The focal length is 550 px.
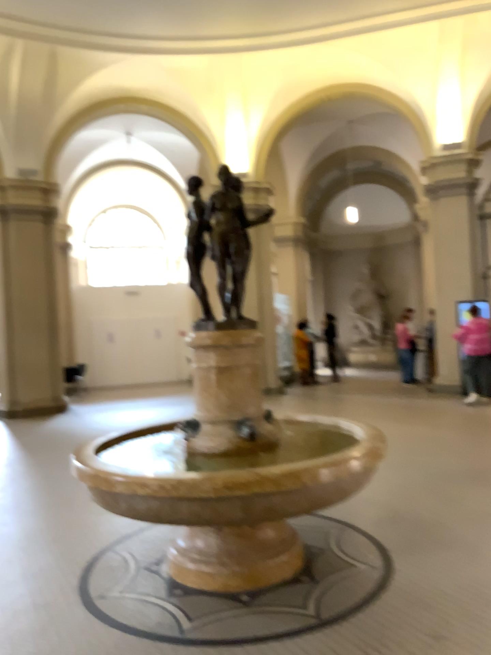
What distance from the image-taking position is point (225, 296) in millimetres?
3576

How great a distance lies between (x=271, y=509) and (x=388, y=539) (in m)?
1.44

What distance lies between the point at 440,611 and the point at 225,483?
51.3 inches

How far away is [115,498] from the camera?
2.91 meters

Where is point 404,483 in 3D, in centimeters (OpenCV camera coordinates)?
(138, 139, 485)

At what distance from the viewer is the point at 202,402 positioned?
348cm

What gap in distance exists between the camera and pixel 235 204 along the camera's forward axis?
11.4ft

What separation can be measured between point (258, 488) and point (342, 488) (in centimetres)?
47

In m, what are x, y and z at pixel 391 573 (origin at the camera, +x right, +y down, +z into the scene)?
(0.85, 1.45, 3.25)

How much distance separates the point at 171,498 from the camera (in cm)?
271

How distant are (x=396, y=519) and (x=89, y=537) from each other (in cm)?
228

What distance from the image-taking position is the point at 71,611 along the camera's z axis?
3039mm

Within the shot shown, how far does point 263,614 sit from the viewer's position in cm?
289

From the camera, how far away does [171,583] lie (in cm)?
328

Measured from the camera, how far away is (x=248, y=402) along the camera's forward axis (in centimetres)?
347

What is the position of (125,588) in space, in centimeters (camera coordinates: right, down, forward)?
(-71, 155, 326)

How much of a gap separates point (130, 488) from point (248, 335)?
46.1 inches
